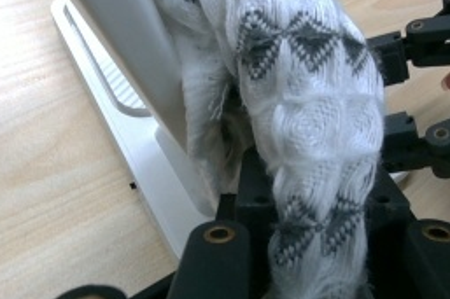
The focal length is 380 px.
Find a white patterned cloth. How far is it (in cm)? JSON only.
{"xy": [268, 37], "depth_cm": 7.4}
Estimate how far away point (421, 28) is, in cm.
16.1
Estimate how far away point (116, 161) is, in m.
0.17
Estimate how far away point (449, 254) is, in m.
0.07
